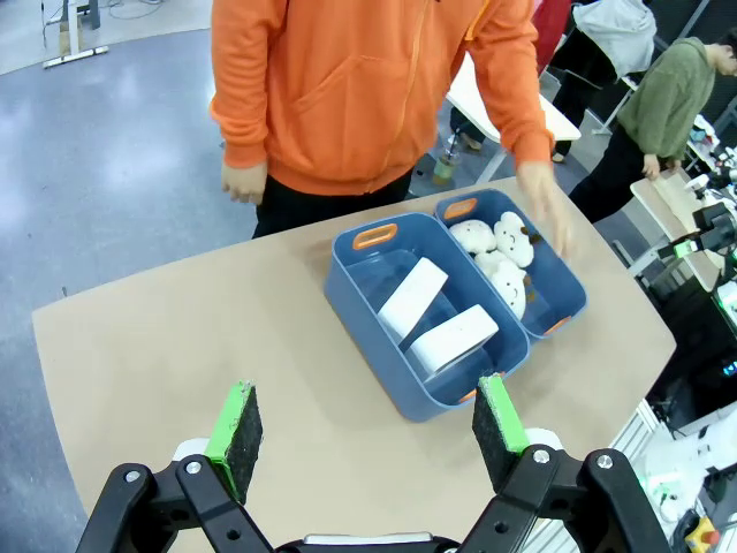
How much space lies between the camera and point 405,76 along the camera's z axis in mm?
538

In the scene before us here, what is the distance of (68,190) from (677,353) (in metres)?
2.963

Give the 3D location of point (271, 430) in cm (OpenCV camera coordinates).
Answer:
(-11.9, 18.1, 48.2)

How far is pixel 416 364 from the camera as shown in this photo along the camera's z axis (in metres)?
0.590

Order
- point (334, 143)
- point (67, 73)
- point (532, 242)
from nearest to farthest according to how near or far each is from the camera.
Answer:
point (334, 143) < point (532, 242) < point (67, 73)

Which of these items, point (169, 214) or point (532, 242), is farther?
point (169, 214)

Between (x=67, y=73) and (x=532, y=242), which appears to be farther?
(x=67, y=73)

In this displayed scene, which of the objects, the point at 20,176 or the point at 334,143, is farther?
the point at 20,176

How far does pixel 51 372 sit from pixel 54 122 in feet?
6.350

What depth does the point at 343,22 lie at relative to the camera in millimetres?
457

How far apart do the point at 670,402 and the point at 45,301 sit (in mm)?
3209

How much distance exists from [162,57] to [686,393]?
4029 mm

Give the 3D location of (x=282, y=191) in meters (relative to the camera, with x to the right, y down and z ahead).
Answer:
(-0.153, -0.164, 0.728)

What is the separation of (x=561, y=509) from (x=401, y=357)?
400 mm

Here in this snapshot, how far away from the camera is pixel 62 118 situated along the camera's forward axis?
1.631m

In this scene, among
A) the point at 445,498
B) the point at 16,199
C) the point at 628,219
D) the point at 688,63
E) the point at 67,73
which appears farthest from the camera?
the point at 628,219

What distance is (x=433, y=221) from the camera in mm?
648

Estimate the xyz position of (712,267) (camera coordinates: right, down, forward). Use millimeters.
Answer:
(1628, -71, 1494)

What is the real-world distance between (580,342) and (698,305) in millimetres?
1392

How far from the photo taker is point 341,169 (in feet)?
2.142

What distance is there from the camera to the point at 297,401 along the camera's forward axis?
51.3 centimetres

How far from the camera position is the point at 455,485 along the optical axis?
51.2cm

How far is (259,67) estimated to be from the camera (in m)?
0.494
